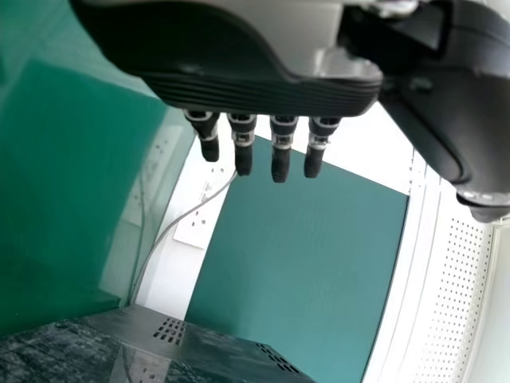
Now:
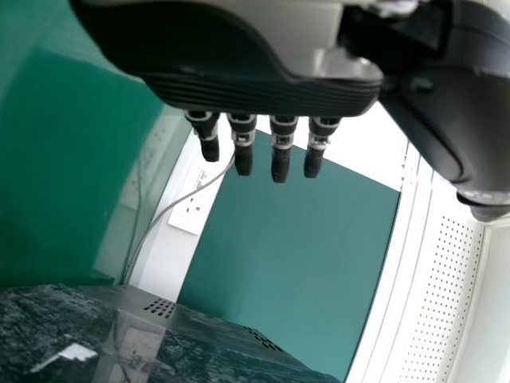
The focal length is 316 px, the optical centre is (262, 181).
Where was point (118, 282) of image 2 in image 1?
[124, 302]
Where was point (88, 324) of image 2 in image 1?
[98, 371]
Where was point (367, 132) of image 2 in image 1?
[374, 136]
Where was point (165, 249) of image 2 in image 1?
[171, 264]
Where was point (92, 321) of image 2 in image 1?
[102, 367]
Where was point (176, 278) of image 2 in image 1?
[184, 293]
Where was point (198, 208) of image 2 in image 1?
[203, 221]
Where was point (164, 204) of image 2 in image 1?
[169, 219]
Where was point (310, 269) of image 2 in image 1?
[320, 279]
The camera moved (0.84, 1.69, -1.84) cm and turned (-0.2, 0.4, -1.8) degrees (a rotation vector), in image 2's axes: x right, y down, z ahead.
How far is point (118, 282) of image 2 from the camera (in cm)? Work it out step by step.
Match in image 1: (124, 302)
Lens distortion: too large to triangulate
Depth ≈ 42.1 cm
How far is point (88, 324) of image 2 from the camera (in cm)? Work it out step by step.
Match in image 1: (98, 371)
Lens distortion: too large to triangulate
Depth ≈ 16.2 cm
